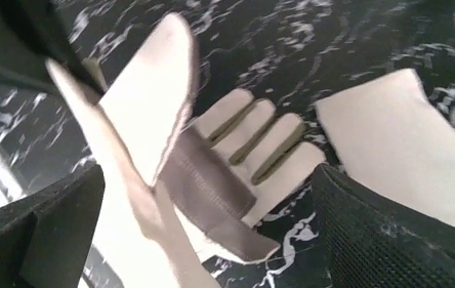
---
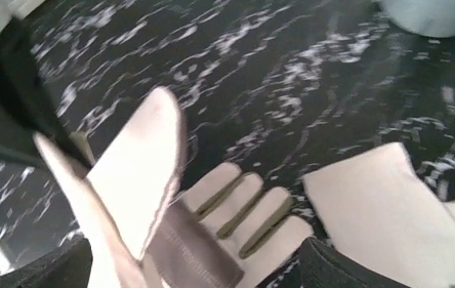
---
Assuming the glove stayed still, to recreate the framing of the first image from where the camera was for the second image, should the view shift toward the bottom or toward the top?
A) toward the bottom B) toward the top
A
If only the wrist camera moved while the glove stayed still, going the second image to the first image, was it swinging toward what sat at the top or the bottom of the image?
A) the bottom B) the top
A
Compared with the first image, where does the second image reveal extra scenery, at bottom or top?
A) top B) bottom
A
